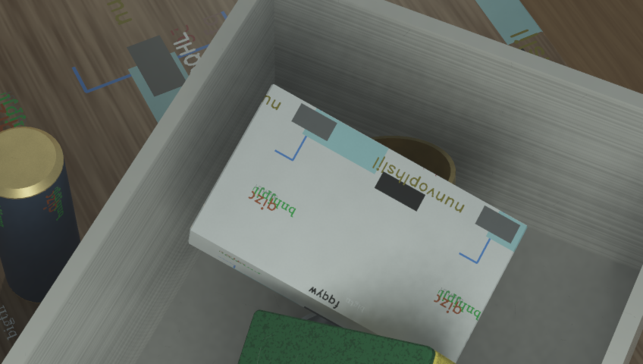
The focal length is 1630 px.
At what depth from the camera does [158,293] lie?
3.445 ft

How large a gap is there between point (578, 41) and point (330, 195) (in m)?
1.396

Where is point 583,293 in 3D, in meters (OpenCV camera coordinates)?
(0.175, 0.075, 1.094)

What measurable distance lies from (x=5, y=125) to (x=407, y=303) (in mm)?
394

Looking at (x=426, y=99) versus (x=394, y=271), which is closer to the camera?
(x=394, y=271)

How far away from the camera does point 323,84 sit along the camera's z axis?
1.098 meters

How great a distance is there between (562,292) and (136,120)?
32.7 centimetres

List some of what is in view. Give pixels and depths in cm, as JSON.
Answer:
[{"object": "box", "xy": [354, 229], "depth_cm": 91.0}]

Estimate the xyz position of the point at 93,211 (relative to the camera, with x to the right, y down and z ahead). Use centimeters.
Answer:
(-15.7, 2.0, 112.9)

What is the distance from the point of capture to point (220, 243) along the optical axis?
902 millimetres

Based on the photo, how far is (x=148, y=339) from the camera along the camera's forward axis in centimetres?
106.7

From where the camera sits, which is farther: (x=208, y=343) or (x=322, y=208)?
(x=208, y=343)

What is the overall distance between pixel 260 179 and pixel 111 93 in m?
0.307

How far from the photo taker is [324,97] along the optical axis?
110.9cm

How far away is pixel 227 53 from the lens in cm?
100.1

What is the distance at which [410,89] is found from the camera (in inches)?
41.71

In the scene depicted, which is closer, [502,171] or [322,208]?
[322,208]

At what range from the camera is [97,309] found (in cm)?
95.0
